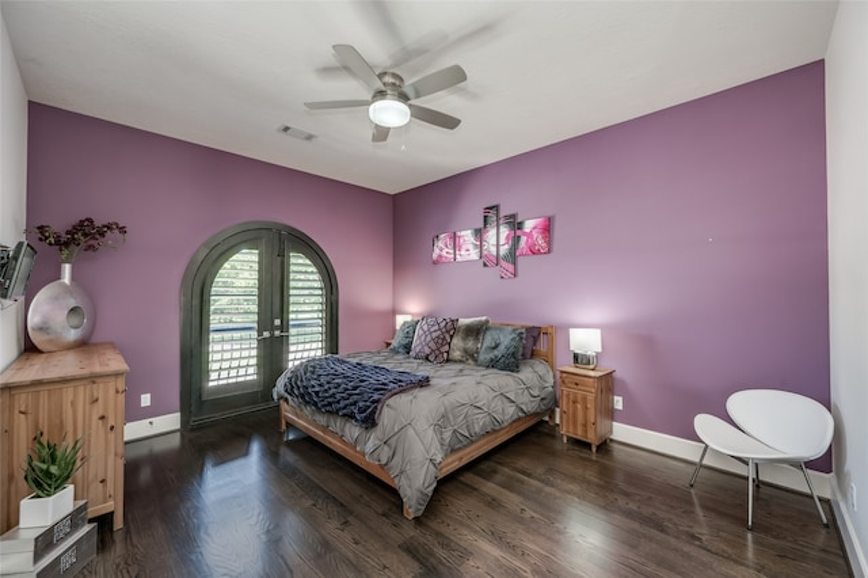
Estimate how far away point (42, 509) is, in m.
1.719
